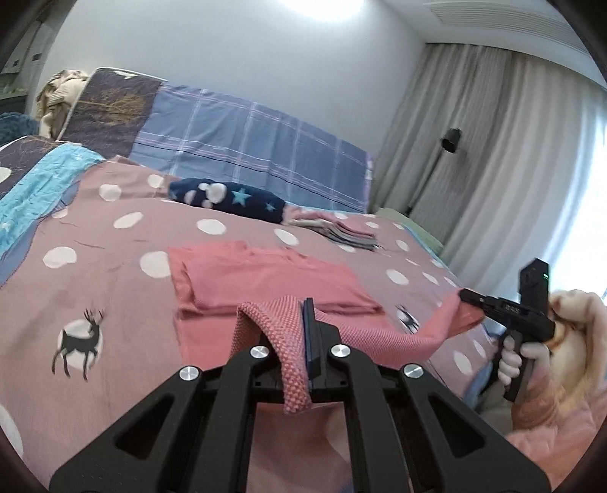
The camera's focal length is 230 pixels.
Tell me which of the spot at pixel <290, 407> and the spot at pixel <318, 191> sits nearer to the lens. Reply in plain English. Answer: Of the spot at pixel <290, 407> and the spot at pixel <318, 191>, the lower depth value goes to the spot at pixel <290, 407>.
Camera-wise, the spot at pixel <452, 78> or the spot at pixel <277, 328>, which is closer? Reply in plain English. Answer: Of the spot at pixel <452, 78> and the spot at pixel <277, 328>, nearest the camera position is the spot at pixel <277, 328>.
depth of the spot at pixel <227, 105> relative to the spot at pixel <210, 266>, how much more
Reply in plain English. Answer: The difference in camera distance, the spot at pixel <227, 105> minus the spot at pixel <210, 266>, is 69.4 centimetres.
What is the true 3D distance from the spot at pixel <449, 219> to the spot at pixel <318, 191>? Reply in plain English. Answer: Taking depth into account, the spot at pixel <449, 219> and the spot at pixel <318, 191> are 88.5 centimetres apart.
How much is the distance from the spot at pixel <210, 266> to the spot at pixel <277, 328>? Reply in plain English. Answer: Straight-line distance, the spot at pixel <210, 266> to the spot at pixel <277, 328>: 31.8 centimetres.
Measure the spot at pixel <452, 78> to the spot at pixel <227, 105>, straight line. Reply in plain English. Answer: The spot at pixel <452, 78> and the spot at pixel <227, 105> are 177.3 centimetres apart.
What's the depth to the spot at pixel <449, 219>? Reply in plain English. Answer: The depth of the spot at pixel <449, 219> is 130.4 centimetres.
